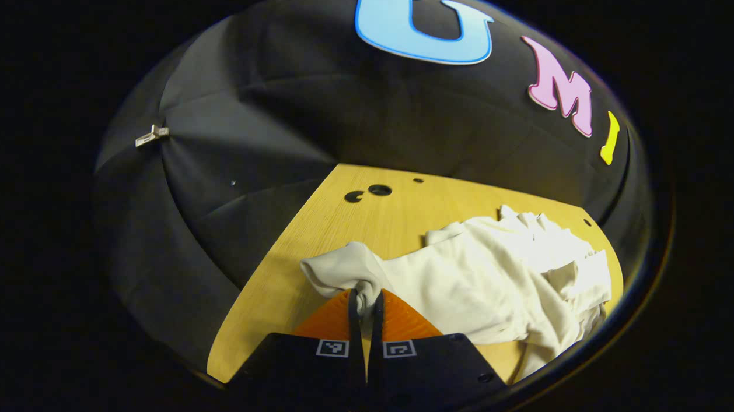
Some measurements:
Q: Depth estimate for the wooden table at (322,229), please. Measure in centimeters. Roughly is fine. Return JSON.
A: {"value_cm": 30}
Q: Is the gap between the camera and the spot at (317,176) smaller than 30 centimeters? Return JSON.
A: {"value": false}
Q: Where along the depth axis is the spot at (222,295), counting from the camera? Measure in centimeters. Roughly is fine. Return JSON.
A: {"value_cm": 39}
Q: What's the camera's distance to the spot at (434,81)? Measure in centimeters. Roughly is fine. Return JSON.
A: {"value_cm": 29}
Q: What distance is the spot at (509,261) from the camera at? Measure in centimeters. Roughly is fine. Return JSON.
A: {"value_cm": 21}
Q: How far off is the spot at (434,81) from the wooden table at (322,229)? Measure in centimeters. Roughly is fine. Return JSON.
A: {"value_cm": 40}
